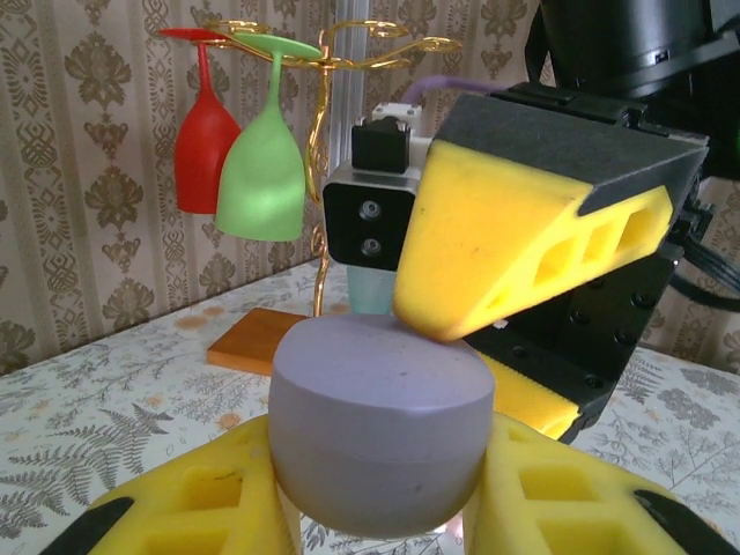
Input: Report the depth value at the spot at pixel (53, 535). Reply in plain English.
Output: The spot at pixel (53, 535) has a depth from the camera of 29.6 centimeters.
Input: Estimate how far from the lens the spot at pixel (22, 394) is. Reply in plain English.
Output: The estimated depth of the spot at pixel (22, 394) from the camera is 42.3 centimeters.
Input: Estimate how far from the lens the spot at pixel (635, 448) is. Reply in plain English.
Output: Looking through the camera, the spot at pixel (635, 448) is about 42.5 centimeters away.
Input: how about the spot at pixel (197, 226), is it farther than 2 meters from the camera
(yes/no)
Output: no
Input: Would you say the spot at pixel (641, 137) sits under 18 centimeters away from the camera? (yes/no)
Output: yes
